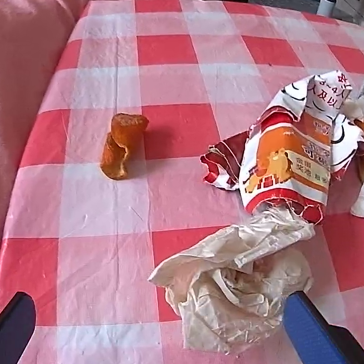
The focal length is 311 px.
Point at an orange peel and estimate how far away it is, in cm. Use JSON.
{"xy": [123, 138], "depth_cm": 19.2}
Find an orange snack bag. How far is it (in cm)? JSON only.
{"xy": [291, 153], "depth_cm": 16.7}
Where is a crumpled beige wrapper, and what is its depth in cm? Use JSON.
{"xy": [231, 284], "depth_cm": 13.2}
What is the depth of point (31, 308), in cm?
10.3
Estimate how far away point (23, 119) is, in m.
0.22
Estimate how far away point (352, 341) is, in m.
0.07
